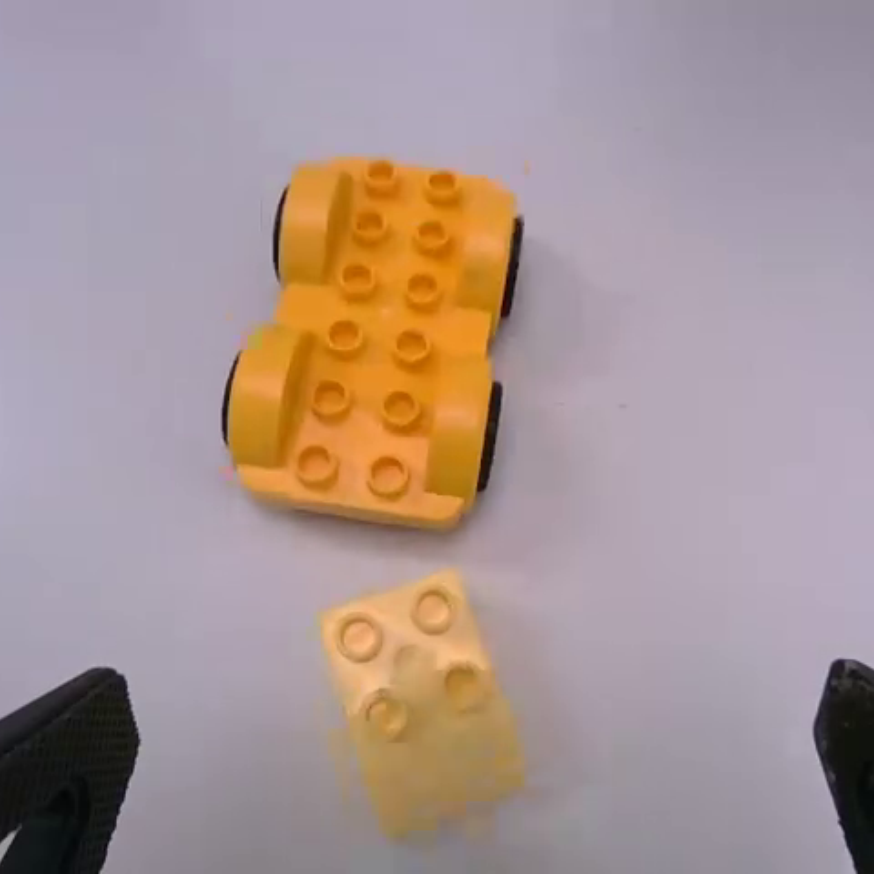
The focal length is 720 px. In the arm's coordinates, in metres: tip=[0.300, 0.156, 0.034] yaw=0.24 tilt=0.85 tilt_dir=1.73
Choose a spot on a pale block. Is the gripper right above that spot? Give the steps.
Pale block: at (417, 703)
Spot straight below the gripper: (449, 719)
Error right in the picture ≈ -0.008 m
Error up in the picture ≈ 0.003 m
Picture right, in the arm's axes = (cos(yaw), sin(yaw)) = (cos(0.24), sin(0.24)) = (0.971, 0.238)
Picture up, in the arm's axes = (-sin(yaw), cos(yaw)) = (-0.238, 0.971)
Move = error right × picture right + error up × picture up = -0.008 × (0.971, 0.238) + 0.003 × (-0.238, 0.971) = (-0.008, 0.001) m
Goal = tip + move = (0.300, 0.156) + (-0.008, 0.001) = (0.292, 0.157) m
Distance to move = √((-0.008)² + 0.001²) = 0.008 m
Lined up (within 0.02 m)? 0.008 < 0.02, so yes
